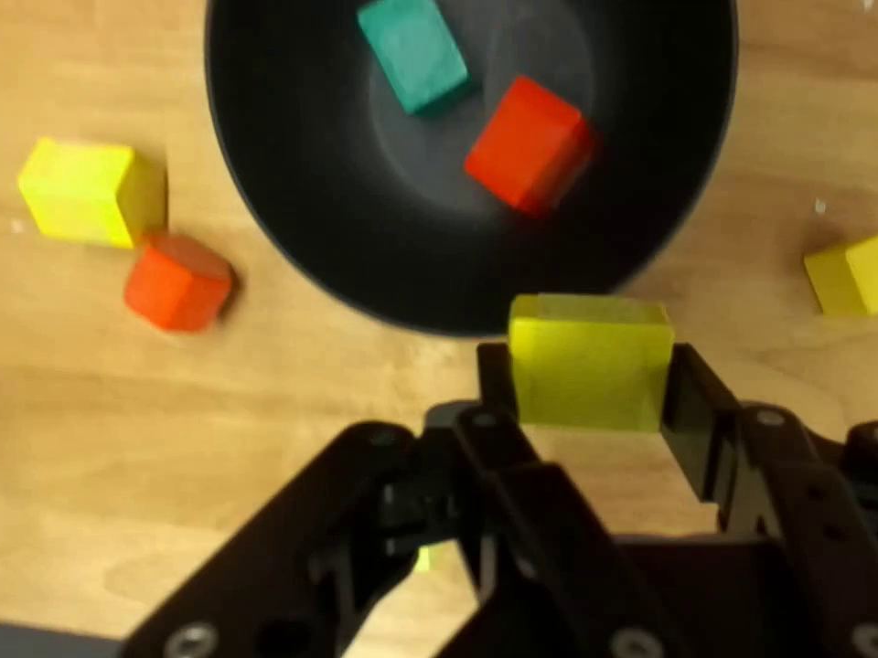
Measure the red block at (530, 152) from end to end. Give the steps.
Actual span ~ 4.1 cm
Edges: (499, 199), (565, 101)
Span in the image = sqrt((565 - 499)**2 + (199 - 101)**2) = 118 px
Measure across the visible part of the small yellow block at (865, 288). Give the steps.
Actual span ~ 3.0 cm
Edges: (852, 242), (874, 315)
Span in the image = sqrt((874 - 852)**2 + (315 - 242)**2) = 76 px
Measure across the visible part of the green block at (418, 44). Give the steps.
Actual span ~ 2.7 cm
Edges: (380, 64), (449, 29)
Span in the image = sqrt((449 - 380)**2 + (64 - 29)**2) = 77 px
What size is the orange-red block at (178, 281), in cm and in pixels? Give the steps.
Actual span ~ 4.1 cm
Edges: (152, 325), (202, 244)
Span in the image = sqrt((202 - 152)**2 + (325 - 244)**2) = 95 px
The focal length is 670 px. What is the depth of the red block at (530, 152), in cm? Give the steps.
Distance = focal length * actual span / span in the image = 670 * 4.1 / 118 = 23.3 cm
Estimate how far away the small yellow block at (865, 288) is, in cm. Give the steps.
Distance = focal length * actual span / span in the image = 670 * 3.0 / 76 = 26.4 cm
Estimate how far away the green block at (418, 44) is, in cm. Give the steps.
Distance = focal length * actual span / span in the image = 670 * 2.7 / 77 = 23.5 cm
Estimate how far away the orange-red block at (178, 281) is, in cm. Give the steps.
Distance = focal length * actual span / span in the image = 670 * 4.1 / 95 = 28.9 cm
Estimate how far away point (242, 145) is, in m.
0.234
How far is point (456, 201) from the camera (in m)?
0.283
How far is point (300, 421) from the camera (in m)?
0.321
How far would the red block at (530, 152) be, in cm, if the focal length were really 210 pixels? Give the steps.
Distance = focal length * actual span / span in the image = 210 * 4.1 / 118 = 7.3 cm
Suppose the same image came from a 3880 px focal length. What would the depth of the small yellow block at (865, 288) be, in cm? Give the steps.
Distance = focal length * actual span / span in the image = 3880 * 3.0 / 76 = 153.2 cm
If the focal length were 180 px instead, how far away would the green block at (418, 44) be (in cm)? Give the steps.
Distance = focal length * actual span / span in the image = 180 * 2.7 / 77 = 6.3 cm
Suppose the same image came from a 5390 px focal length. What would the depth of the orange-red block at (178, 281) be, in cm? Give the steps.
Distance = focal length * actual span / span in the image = 5390 * 4.1 / 95 = 232.6 cm
